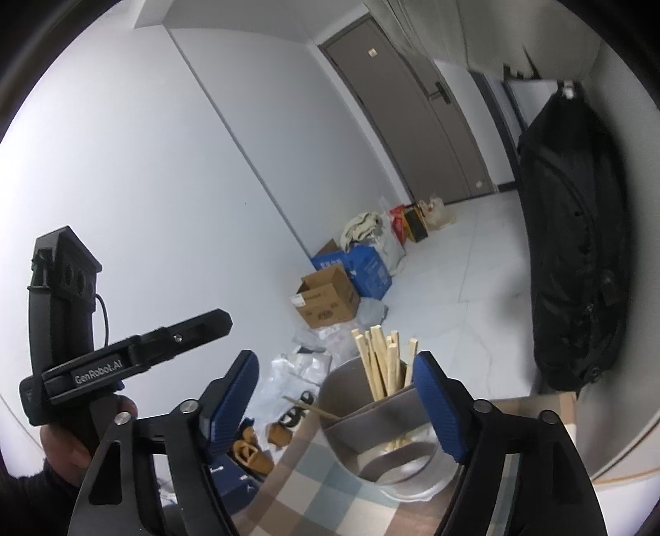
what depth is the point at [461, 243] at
149.5 centimeters
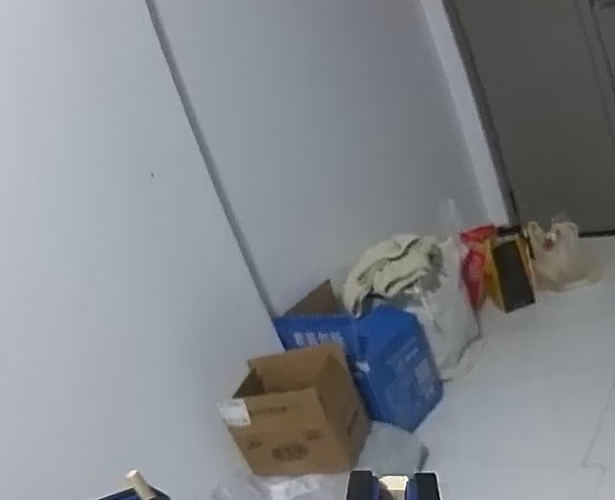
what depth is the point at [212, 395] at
123.5 centimeters
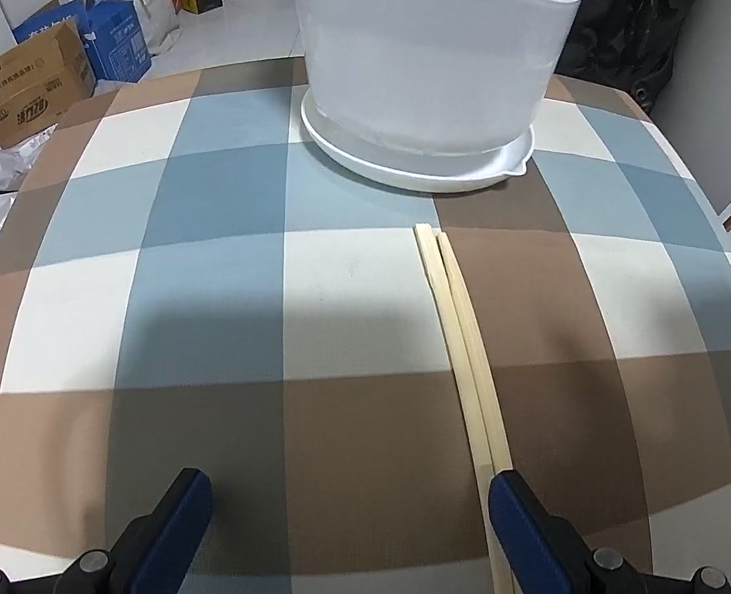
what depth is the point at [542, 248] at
16.6 centimeters
